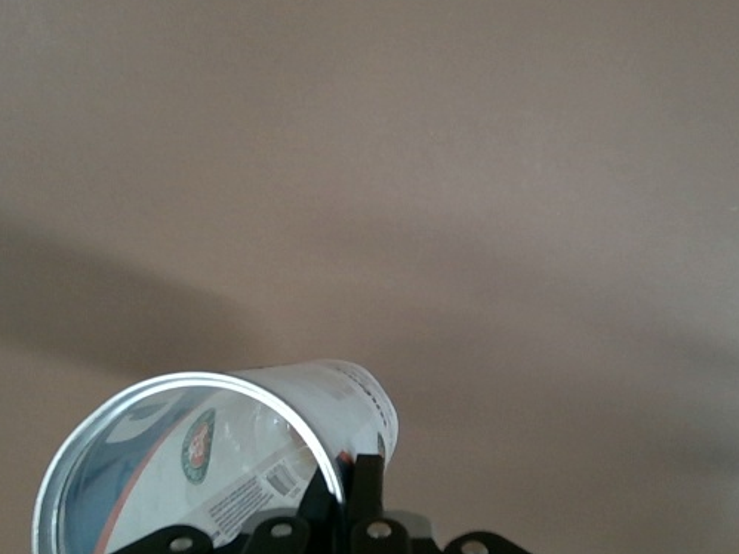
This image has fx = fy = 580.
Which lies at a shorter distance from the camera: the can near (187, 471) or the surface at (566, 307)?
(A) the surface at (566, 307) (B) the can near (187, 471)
(B) the can near (187, 471)
